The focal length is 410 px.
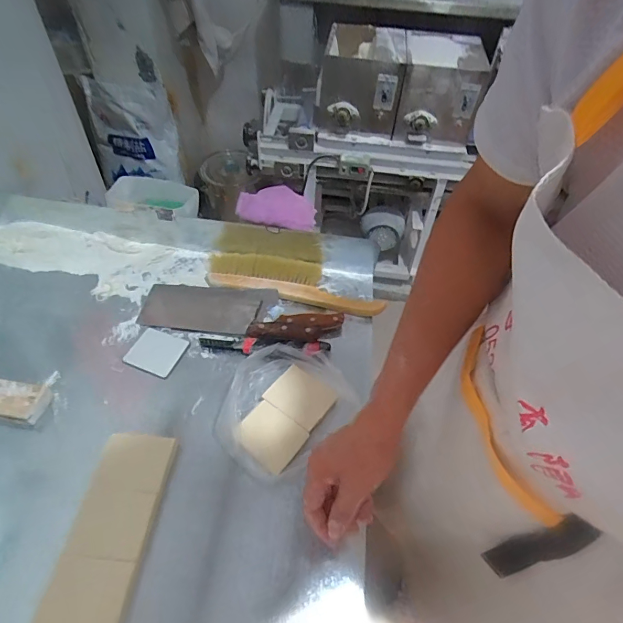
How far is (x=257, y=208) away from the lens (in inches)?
31.56

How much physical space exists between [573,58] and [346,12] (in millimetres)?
1609

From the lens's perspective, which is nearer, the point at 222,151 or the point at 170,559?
the point at 170,559

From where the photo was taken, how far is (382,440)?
0.416 meters

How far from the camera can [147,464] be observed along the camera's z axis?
0.559 meters

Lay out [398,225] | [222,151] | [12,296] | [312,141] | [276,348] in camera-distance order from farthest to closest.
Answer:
[222,151] > [398,225] > [312,141] > [12,296] > [276,348]

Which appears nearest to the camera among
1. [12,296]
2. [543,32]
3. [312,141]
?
[543,32]

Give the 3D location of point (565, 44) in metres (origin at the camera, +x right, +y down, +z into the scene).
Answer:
(0.143, -0.150, 0.233)

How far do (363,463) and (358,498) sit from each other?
0.040 m

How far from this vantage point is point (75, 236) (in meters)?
0.857

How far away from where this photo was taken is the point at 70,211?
83.6 centimetres

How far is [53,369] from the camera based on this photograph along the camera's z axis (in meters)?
0.677

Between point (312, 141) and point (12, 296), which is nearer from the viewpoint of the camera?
point (12, 296)

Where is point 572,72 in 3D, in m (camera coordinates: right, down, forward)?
(0.147, -0.135, 0.233)

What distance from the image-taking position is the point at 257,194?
31.84 inches

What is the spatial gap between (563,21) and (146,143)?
1882 millimetres

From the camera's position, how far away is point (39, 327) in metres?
0.753

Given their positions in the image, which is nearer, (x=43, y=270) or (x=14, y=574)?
(x=14, y=574)

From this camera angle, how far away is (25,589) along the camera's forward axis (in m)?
0.518

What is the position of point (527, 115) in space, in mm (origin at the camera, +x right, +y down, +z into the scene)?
(151, -137, 290)

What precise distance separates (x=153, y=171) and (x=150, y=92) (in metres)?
0.373

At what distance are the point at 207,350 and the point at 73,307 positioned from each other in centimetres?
28.1

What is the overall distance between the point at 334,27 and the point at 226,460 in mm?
1516
